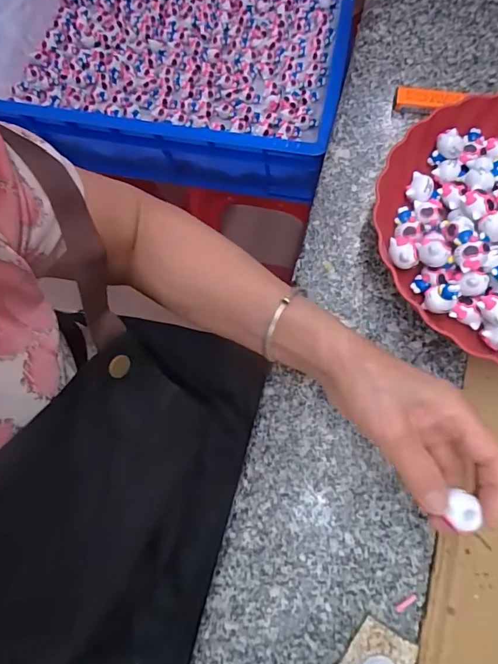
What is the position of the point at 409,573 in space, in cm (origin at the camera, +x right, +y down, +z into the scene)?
(12.0, 17.3, 33.3)

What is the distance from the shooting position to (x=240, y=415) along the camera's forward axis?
1.583 feet

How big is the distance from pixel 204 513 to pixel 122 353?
24.0cm

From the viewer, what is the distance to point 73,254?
0.273m

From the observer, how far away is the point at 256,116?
65.1 cm

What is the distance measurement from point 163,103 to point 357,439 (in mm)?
598

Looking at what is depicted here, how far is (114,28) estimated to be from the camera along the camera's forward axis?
28.30 inches

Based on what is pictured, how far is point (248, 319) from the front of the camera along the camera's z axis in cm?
31.7

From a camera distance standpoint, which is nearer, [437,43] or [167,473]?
[167,473]

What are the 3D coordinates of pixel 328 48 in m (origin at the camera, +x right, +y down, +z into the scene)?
(0.135, -0.478, 0.664)

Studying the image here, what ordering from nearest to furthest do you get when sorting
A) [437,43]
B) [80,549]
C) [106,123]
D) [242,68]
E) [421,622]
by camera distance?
1. [80,549]
2. [421,622]
3. [437,43]
4. [106,123]
5. [242,68]

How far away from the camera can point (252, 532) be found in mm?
351

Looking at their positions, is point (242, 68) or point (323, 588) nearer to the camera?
point (323, 588)

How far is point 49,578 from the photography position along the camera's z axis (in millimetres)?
271

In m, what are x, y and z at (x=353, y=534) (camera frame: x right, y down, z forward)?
(0.082, 0.148, 0.341)

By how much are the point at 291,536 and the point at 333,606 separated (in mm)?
53

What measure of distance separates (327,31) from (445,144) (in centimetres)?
45.9

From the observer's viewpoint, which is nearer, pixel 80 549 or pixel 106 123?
pixel 80 549

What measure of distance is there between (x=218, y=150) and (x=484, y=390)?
0.442 metres

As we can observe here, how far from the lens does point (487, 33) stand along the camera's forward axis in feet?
1.346

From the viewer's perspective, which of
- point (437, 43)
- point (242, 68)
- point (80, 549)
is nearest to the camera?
point (80, 549)

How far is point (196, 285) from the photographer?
32.5 cm

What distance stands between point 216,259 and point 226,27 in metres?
0.597
